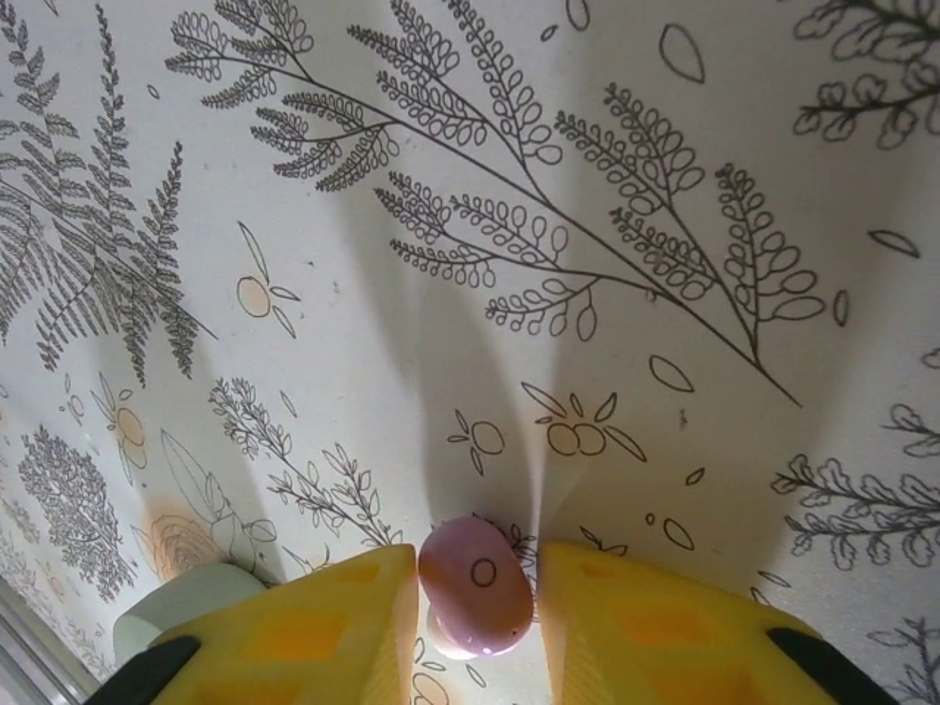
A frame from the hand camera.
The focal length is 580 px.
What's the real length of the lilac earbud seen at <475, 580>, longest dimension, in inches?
Maybe 0.8 inches.
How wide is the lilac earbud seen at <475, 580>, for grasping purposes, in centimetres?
That'd be about 1.5 centimetres.
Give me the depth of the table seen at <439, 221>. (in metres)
That's 0.083 metres.
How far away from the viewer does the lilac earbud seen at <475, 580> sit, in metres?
0.086 metres or so.
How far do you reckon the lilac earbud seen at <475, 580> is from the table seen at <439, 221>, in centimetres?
It's about 5.4 centimetres.
